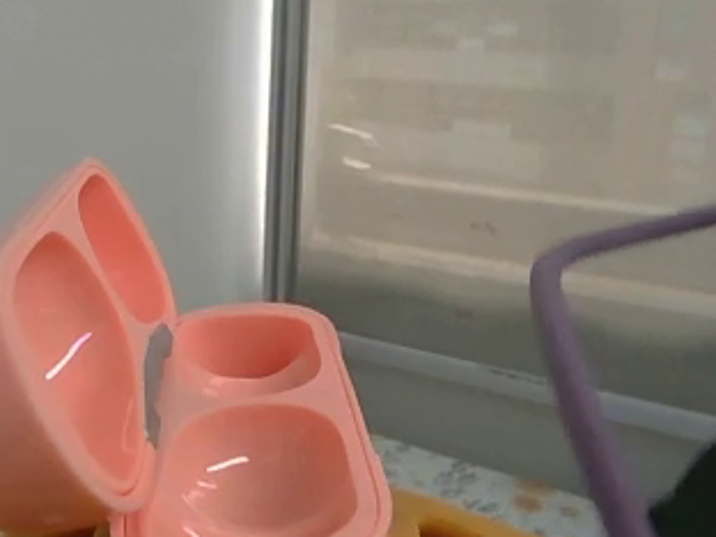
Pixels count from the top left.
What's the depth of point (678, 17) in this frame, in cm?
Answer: 86.0cm
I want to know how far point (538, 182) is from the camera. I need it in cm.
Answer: 95.5cm
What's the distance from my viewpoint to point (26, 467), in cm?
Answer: 6.1cm
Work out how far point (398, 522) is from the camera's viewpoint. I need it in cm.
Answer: 8.3cm
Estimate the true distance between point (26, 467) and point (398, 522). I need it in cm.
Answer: 3.5cm
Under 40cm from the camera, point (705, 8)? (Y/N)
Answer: N
